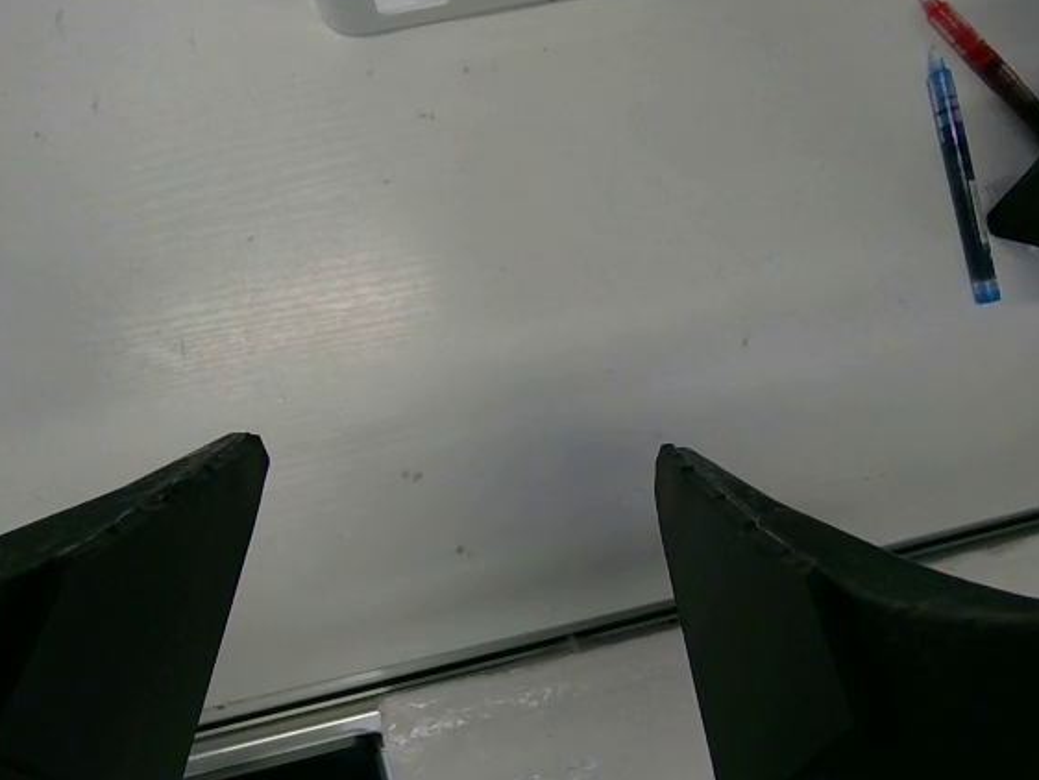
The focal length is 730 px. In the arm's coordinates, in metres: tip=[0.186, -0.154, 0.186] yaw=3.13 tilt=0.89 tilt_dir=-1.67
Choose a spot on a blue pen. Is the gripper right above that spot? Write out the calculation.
Blue pen: pixel (951, 128)
Going straight down, the gripper lands at: (432, 411)
Error right in the image ≈ 0.241 m
Error up in the image ≈ 0.133 m
Image right, in the arm's axes = (cos(yaw), sin(yaw)) = (cos(3.13), sin(3.13)) = (-1.000, 0.012)
Image up, in the arm's axes = (-sin(yaw), cos(yaw)) = (-0.012, -1.000)
Move = error right × image right + error up × image up = 0.241 × (-1.000, 0.012) + 0.133 × (-0.012, -1.000) = (-0.243, -0.130) m
Target = tip + move = (0.186, -0.154) + (-0.243, -0.130) = (-0.057, -0.284) m
Distance to move = √((-0.243)² + (-0.130)²) = 0.276 m
Lined up (within 0.02 m)? 0.276 ≥ 0.02, so no
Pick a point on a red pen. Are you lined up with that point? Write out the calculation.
Red pen: pixel (947, 21)
Going straight down, the gripper lands at: (432, 411)
Error right in the image ≈ 0.236 m
Error up in the image ≈ 0.181 m
Image right, in the arm's axes = (cos(yaw), sin(yaw)) = (cos(3.13), sin(3.13)) = (-1.000, 0.012)
Image up, in the arm's axes = (-sin(yaw), cos(yaw)) = (-0.012, -1.000)
Move = error right × image right + error up × image up = 0.236 × (-1.000, 0.012) + 0.181 × (-0.012, -1.000) = (-0.238, -0.178) m
Target = tip + move = (0.186, -0.154) + (-0.238, -0.178) = (-0.052, -0.332) m
Distance to move = √((-0.238)² + (-0.178)²) = 0.297 m
Lined up (within 0.02 m)? 0.297 ≥ 0.02, so no
